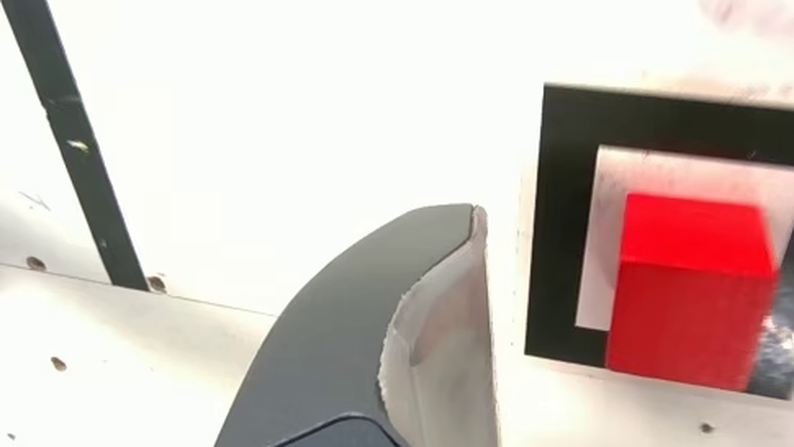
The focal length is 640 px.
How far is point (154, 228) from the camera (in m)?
0.260
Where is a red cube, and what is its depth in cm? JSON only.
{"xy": [698, 282], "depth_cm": 17.0}
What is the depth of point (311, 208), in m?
0.235
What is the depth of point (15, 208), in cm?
27.5
